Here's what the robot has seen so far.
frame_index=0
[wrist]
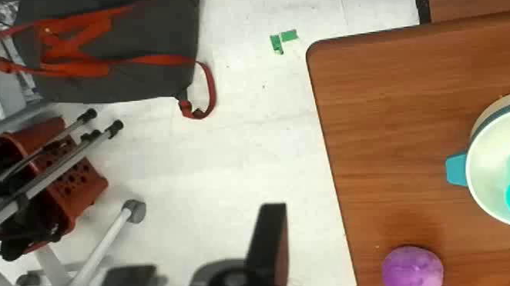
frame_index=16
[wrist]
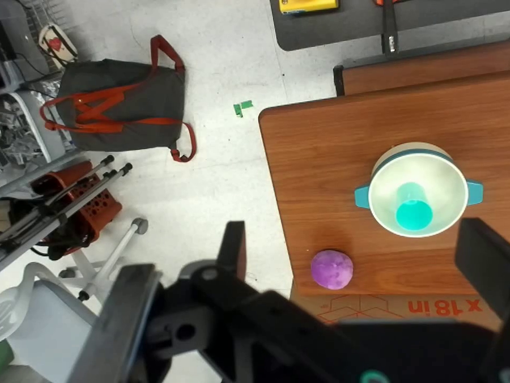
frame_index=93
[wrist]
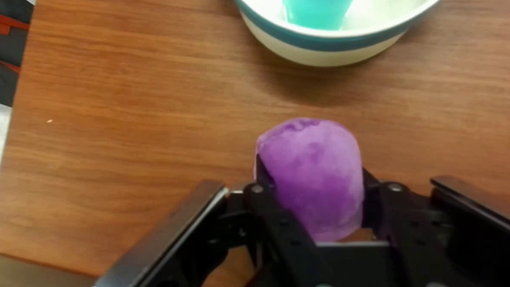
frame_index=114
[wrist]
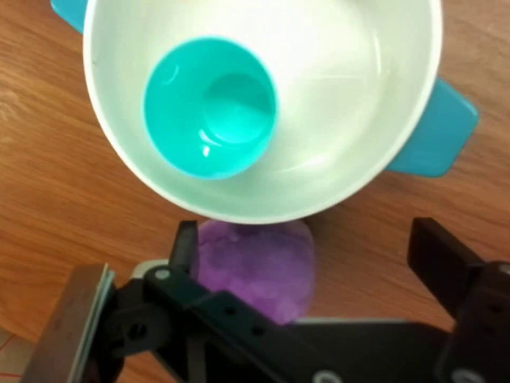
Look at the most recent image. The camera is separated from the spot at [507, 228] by 0.21 m.
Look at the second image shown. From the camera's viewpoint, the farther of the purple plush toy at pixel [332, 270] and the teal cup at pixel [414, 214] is the purple plush toy.
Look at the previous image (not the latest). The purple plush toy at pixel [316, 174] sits 0.14 m from the camera.
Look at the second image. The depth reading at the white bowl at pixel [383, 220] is 0.54 m.
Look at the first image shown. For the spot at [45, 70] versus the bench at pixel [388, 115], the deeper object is the spot at [45, 70].
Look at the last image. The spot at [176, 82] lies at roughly 0.15 m from the camera.
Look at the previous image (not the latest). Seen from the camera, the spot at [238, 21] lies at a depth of 0.22 m.
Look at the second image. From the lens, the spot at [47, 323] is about 1.29 m away.
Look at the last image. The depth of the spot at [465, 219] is 0.21 m.
